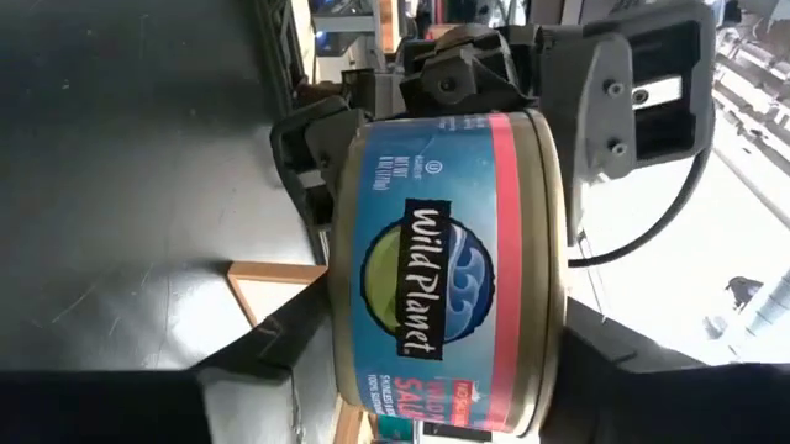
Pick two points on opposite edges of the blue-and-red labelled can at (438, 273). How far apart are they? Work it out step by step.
Actual span ≈ 4.6 cm
Opposite edges: (330, 273), (563, 273)
Span in the image = 563 - 330 = 233 px
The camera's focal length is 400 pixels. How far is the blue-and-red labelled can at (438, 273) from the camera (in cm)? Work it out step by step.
Distance from the camera = focal length · actual span / span in the image = 400 · 4.6 / 233 = 7.9 cm
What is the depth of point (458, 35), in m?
0.25
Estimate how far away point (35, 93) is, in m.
0.21
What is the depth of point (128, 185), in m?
0.28
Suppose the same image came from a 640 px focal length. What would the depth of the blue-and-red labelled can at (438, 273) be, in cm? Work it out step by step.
Distance from the camera = focal length · actual span / span in the image = 640 · 4.6 / 233 = 12.6 cm
